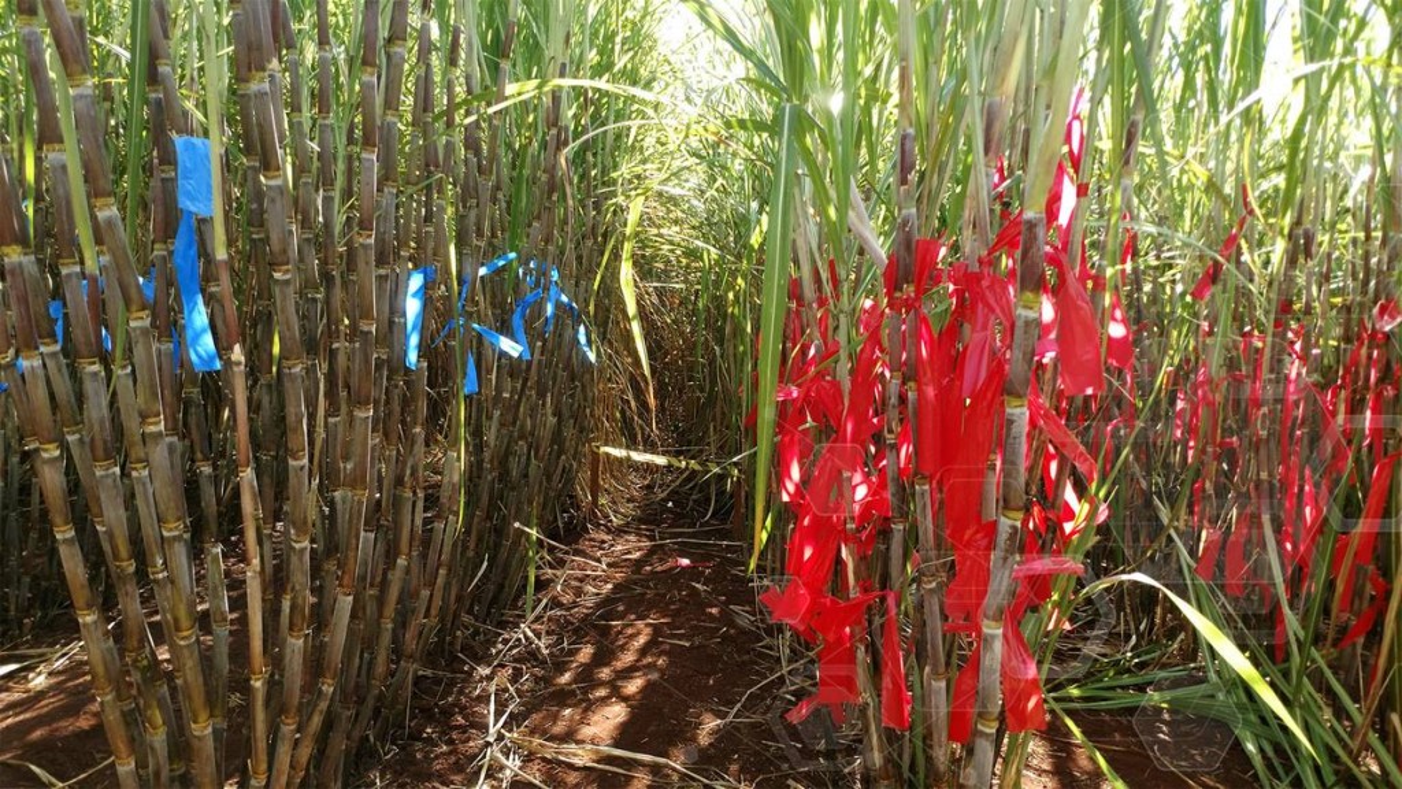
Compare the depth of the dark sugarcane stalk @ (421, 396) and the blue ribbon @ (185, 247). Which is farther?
the dark sugarcane stalk
